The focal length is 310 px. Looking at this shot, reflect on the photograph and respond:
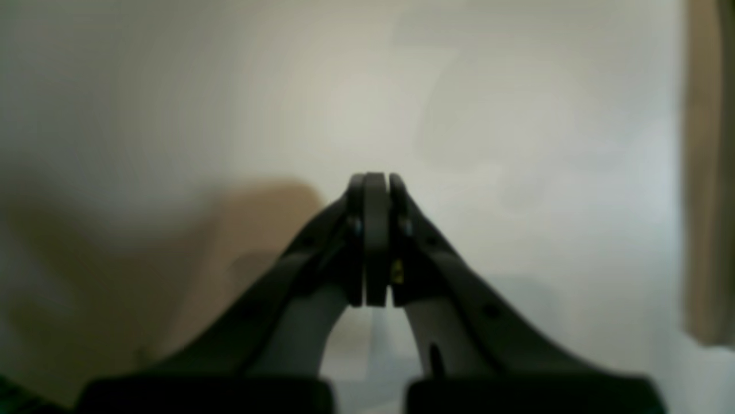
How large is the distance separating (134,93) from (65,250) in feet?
0.333

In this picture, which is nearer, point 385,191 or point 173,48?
point 385,191

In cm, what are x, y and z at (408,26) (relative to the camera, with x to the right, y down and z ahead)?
(1.8, -9.7, 16.3)

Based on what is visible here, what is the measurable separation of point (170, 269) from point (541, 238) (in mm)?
205

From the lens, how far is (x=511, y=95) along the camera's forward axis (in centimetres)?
15.3

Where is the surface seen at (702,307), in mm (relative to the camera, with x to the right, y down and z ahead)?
(150, 45, 139)

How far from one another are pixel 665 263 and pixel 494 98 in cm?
11.0

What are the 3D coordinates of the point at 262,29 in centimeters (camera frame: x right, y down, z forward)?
(-6.0, -9.6, 16.6)

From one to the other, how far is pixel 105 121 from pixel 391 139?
6.38 inches

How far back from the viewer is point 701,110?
0.438 ft

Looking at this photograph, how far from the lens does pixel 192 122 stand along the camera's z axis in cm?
17.3

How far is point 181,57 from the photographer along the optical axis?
170mm

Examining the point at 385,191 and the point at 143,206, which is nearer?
the point at 385,191

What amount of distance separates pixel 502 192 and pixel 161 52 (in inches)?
7.81

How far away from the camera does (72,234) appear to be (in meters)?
0.180

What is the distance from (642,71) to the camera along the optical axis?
0.455 ft

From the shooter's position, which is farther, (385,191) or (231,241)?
(231,241)

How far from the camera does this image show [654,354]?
145mm

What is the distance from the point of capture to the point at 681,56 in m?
0.134

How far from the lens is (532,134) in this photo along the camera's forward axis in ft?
0.499

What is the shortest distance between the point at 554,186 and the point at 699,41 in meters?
0.085
